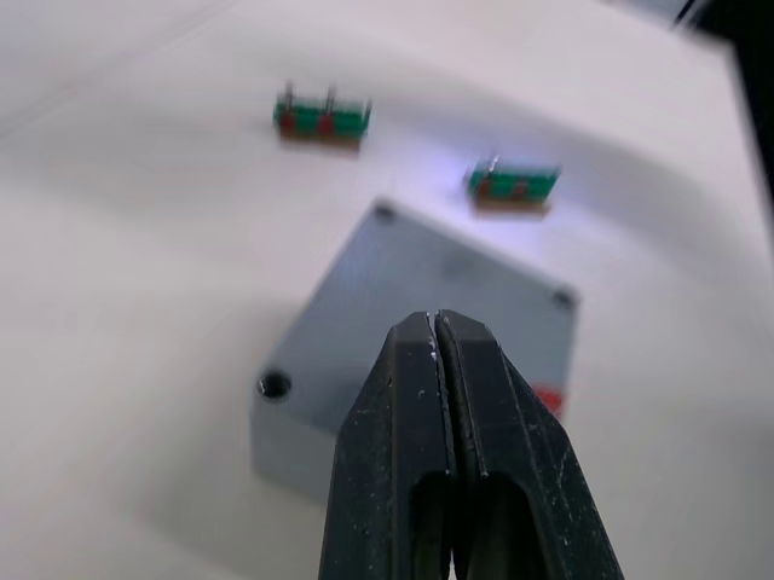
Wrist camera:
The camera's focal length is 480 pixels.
(1) Estimate the camera's range to the green terminal block at (498, 186).
Solution: It's 25.2 cm away.
(2) Give me the longest visible dimension of the green terminal block at (498, 186).
Solution: 4.6 cm or so.
